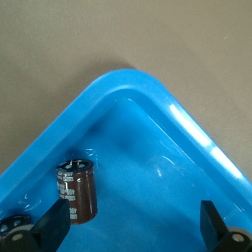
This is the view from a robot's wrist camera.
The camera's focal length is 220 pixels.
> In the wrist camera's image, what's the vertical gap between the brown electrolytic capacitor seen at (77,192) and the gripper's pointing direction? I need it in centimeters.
Up: 1.4 centimetres
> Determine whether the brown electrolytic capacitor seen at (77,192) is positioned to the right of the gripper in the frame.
No
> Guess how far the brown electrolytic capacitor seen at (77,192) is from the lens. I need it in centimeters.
16.8 centimetres
